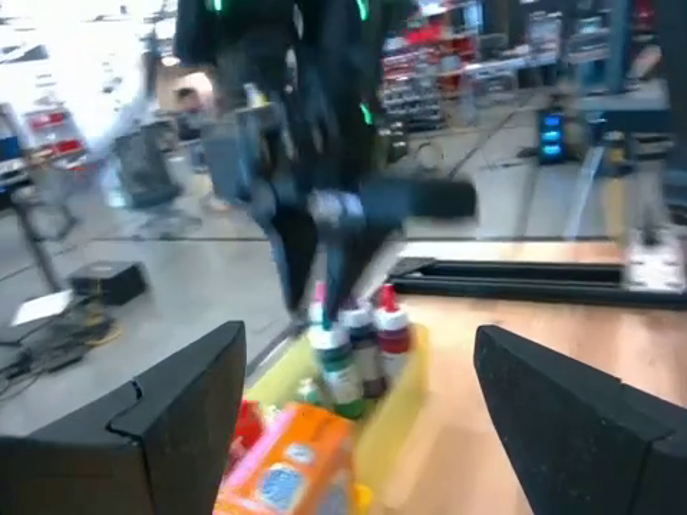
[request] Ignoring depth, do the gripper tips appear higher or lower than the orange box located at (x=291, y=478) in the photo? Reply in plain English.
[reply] In the photo, the gripper tips appear higher than the orange box located at (x=291, y=478).
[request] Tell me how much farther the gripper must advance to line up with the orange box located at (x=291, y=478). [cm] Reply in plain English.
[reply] Depth-wise, along the approach, the orange box located at (x=291, y=478) lies in front of the fingers by 7.8 cm.
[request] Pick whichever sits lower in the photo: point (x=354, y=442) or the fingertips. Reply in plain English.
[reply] In the photo, point (x=354, y=442) appears lower than the fingertips.
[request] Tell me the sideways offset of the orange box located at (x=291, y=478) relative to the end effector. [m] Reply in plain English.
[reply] Seen from the wrist camera, the orange box located at (x=291, y=478) is offset from the fingertips by 0.024 m to the left.
